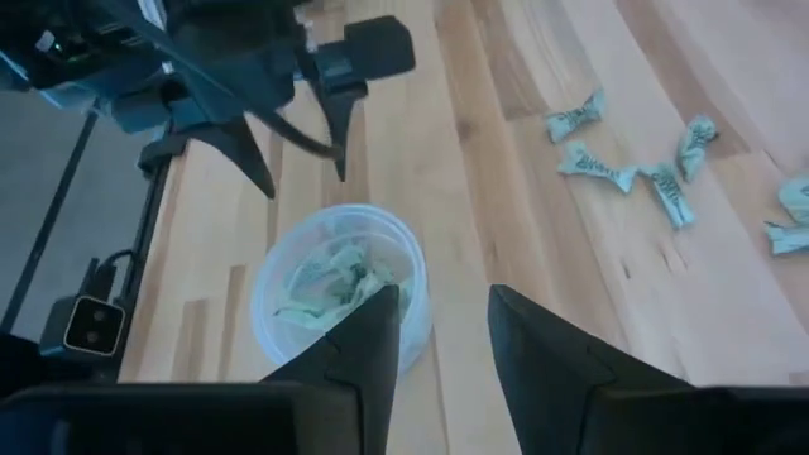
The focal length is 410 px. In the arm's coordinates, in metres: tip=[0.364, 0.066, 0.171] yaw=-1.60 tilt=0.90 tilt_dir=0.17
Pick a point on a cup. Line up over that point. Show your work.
Cup: at (341, 288)
Spot straight below the gripper: (490, 397)
Gap right in the picture ≈ -0.086 m
Gap up in the picture ≈ 0.062 m
Picture right, in the arm's axes = (cos(yaw), sin(yaw)) = (cos(-1.60), sin(-1.60)) = (-0.029, -1.000)
Picture up, in the arm's axes = (-sin(yaw), cos(yaw)) = (1.000, -0.029)
Move = gap right × picture right + gap up × picture up = -0.086 × (-0.029, -1.000) + 0.062 × (1.000, -0.029) = (0.064, 0.084) m
New position = tip + move = (0.364, 0.066) + (0.064, 0.084) = (0.428, 0.150) m
Distance to move = √(0.064² + 0.084²) = 0.106 m
Lined up to begin with (within 0.02 m)? 0.106 ≥ 0.02, so no
